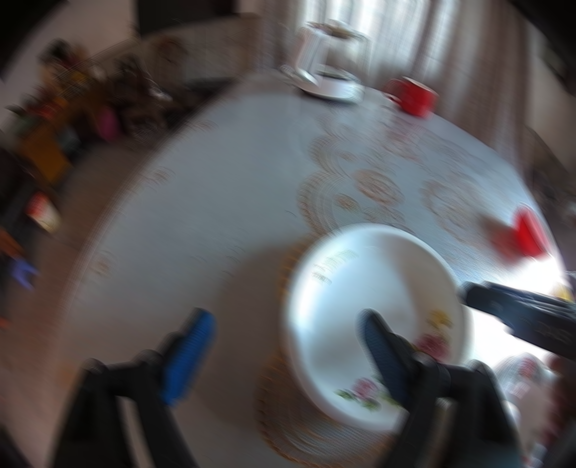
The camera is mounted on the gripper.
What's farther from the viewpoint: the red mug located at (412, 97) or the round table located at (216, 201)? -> the red mug
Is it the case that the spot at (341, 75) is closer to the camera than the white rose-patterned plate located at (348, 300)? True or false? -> false
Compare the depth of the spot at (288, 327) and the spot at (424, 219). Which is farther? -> the spot at (424, 219)
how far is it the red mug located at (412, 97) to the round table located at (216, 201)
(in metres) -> approximately 0.509 meters
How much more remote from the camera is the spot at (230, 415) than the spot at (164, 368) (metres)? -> approximately 0.049 meters
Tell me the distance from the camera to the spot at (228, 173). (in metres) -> approximately 0.224 meters
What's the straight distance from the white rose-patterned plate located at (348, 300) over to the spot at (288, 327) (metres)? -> approximately 0.057 meters
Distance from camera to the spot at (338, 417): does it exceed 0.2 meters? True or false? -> false
